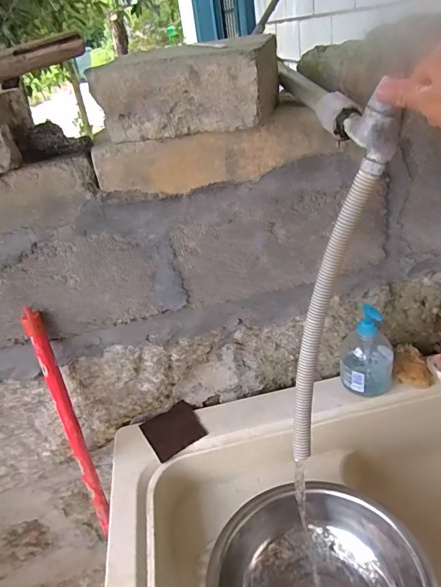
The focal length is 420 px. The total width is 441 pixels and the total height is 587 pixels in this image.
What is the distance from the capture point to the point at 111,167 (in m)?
0.517

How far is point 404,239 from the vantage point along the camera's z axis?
64.8 centimetres

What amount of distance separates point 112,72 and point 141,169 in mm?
110

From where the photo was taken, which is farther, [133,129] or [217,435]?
[217,435]

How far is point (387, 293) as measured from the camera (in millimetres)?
714

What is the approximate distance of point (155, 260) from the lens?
0.581 meters

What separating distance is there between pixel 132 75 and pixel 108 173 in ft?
0.380

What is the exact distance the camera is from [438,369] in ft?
2.393

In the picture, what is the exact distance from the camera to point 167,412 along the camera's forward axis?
2.496 feet

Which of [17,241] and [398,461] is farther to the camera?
[398,461]

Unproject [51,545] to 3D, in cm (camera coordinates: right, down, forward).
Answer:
(-36.0, 53.9, 89.8)

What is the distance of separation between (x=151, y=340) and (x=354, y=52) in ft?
1.569

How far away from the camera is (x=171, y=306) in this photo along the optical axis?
0.625m

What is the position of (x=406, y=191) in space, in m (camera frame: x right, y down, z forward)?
(0.271, -0.148, 0.610)

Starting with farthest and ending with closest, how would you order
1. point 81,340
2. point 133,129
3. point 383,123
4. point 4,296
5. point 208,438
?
point 208,438, point 81,340, point 4,296, point 133,129, point 383,123

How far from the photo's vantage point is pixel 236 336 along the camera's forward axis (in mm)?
709

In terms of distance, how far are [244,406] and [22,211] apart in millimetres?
456

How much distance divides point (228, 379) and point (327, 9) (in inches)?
38.31

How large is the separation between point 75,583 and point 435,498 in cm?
80.9

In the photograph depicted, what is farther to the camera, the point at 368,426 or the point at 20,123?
the point at 368,426

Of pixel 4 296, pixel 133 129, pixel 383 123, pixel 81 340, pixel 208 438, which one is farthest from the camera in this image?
pixel 208 438

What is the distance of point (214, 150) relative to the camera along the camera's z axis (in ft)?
1.729

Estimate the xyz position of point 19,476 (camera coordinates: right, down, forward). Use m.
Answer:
(-0.361, 0.329, 0.756)
